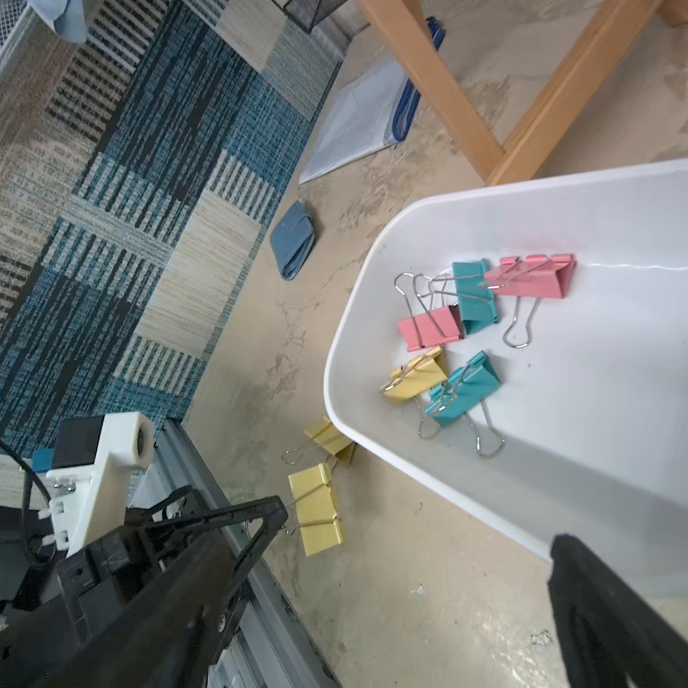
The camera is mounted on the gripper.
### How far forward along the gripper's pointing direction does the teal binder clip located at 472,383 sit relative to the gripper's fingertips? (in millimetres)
157 mm.

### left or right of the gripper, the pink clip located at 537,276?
Right.

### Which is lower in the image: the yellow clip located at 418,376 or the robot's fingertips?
The robot's fingertips.

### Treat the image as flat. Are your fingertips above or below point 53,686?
Above.

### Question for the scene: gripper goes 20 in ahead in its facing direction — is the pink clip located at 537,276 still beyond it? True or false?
False.

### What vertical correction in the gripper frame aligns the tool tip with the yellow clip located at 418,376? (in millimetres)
65 mm down.

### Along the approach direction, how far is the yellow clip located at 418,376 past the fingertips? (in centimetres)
18.7 cm.

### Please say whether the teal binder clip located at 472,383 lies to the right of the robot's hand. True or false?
True.

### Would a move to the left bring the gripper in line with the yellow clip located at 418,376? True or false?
False.

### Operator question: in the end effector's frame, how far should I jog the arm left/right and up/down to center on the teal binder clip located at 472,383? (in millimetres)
55 mm to the right, then 51 mm down.

